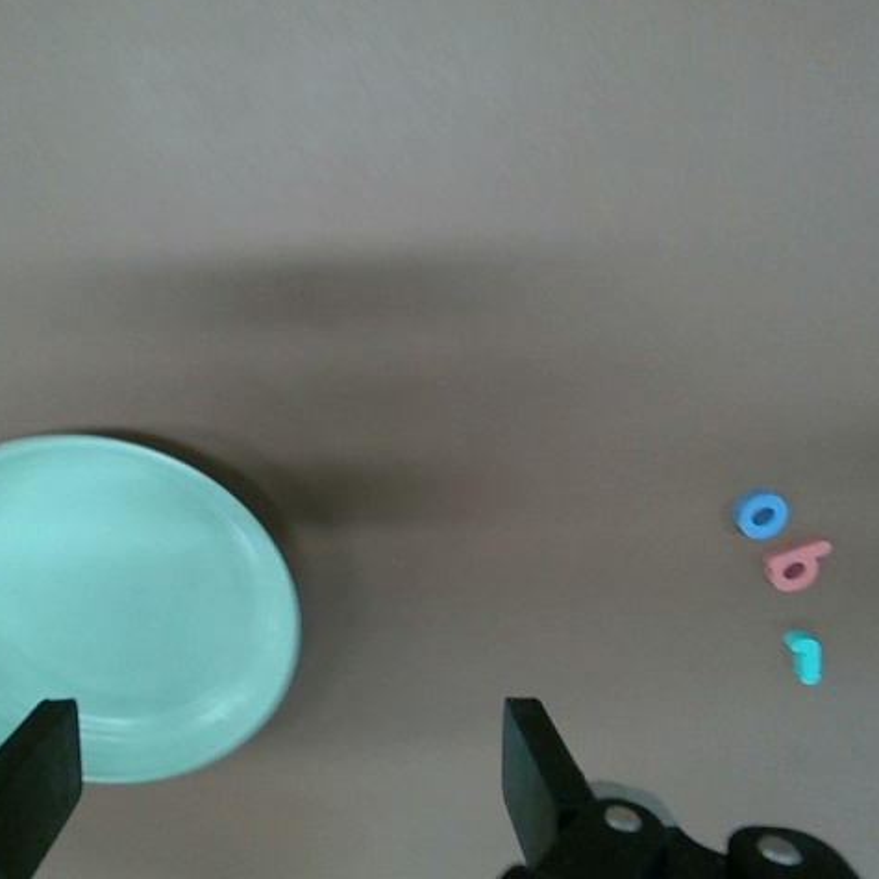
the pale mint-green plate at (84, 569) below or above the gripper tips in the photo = above
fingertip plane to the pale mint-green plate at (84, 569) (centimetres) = 19.7
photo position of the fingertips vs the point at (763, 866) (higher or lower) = higher
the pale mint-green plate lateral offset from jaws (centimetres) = left 11.9
